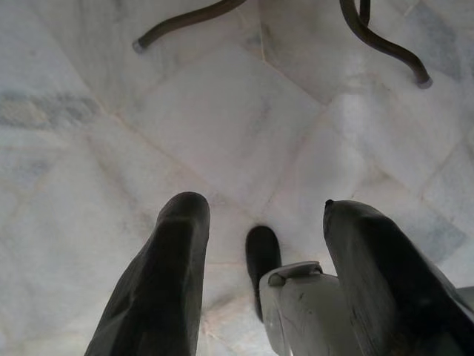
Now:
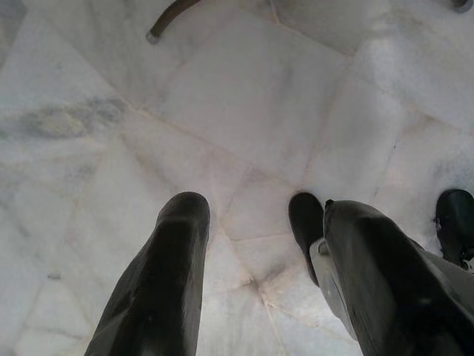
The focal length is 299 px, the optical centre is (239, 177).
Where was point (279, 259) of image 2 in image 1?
[228, 288]
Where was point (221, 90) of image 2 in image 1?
[198, 112]
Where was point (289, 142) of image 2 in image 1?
[256, 174]
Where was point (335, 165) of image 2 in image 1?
[295, 203]
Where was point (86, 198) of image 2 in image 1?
[34, 195]
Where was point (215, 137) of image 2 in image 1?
[185, 157]
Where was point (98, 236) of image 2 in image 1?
[39, 239]
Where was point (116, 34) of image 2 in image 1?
[102, 35]
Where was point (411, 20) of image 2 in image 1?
[381, 85]
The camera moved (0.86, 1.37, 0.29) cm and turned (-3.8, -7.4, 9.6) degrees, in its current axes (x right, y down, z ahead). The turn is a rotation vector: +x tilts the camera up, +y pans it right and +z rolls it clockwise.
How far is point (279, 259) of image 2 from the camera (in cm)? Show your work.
In image 1: (228, 288)
Lens distortion: small
Without the rotation = (228, 288) rotated by (3.8, 7.4, -9.6) degrees = (283, 264)
Shift in y = 264 - 259 = 5 px, too small to triangulate
Depth by eye ~ 63.8 cm
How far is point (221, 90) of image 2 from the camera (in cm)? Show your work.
In image 1: (198, 112)
Lens distortion: small
Without the rotation = (198, 112) rotated by (3.8, 7.4, -9.6) degrees = (224, 96)
Shift in y = 96 - 90 = 6 px, too small to triangulate
Depth by eye ~ 65.5 cm
